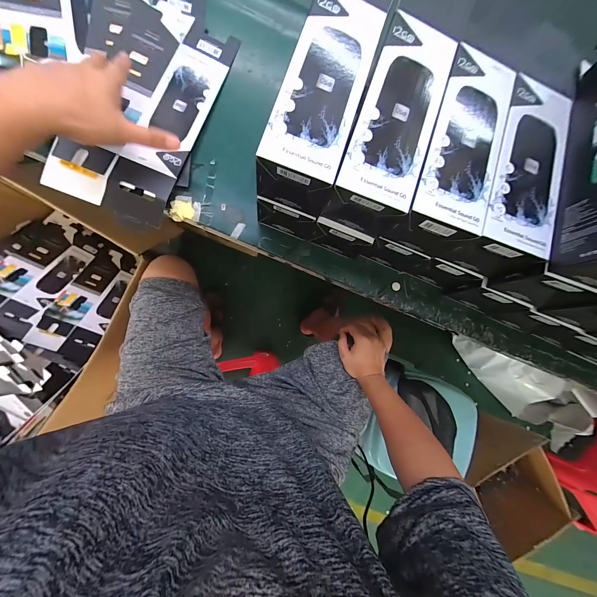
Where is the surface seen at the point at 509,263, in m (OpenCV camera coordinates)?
(0.237, -0.040, 0.294)

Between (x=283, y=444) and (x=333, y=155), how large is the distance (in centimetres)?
38.5

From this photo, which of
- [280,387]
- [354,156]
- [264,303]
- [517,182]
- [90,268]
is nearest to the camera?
[354,156]

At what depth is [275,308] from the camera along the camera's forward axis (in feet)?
3.65

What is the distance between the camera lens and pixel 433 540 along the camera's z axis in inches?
11.27

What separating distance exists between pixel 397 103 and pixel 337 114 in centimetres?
6.2

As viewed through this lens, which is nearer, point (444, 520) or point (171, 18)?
point (444, 520)

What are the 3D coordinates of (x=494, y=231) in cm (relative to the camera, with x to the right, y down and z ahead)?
(19.2, -6.6, 25.7)

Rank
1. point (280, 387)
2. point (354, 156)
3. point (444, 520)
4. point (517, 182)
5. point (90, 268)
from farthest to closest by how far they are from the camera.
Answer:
point (90, 268)
point (280, 387)
point (444, 520)
point (517, 182)
point (354, 156)

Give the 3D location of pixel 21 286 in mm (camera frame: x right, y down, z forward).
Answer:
(-672, -28, 635)

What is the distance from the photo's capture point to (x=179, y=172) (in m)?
0.35

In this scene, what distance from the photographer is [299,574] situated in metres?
0.21

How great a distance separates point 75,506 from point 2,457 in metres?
0.08

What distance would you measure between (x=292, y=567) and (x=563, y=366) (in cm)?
48.9

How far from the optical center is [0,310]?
1.952 ft

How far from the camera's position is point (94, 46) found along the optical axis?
359mm

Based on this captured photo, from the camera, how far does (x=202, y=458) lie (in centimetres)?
30.2

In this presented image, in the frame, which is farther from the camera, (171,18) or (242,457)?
(171,18)

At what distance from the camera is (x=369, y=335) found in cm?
56.4

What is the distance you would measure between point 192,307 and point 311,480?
419 mm

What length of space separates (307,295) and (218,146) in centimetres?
74.8

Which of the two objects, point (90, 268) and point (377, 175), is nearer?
point (377, 175)

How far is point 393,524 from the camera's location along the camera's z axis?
0.34 meters
